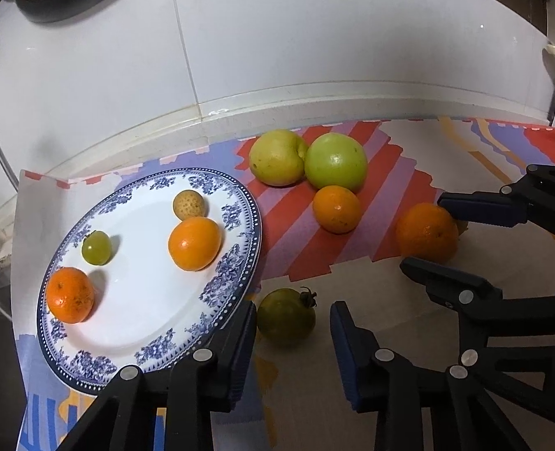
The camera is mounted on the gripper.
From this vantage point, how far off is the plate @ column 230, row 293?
roughly 5.3 inches
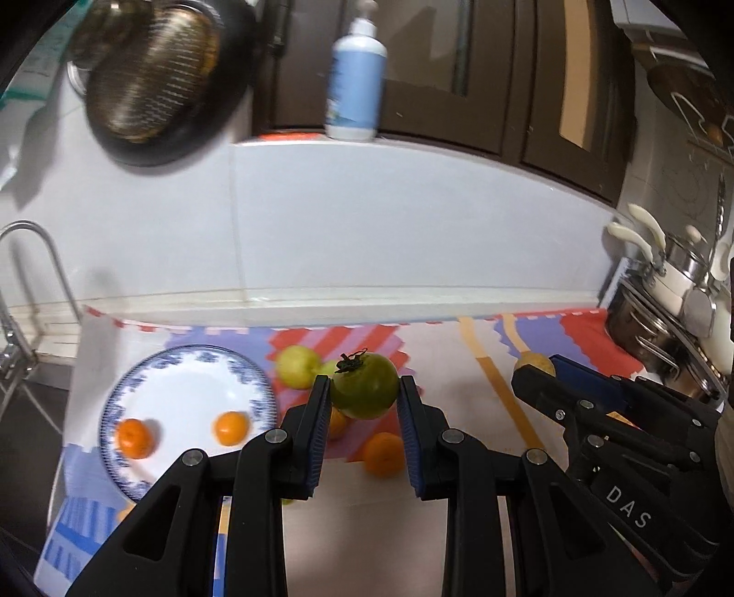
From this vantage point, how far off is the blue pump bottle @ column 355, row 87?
roughly 9.1 inches
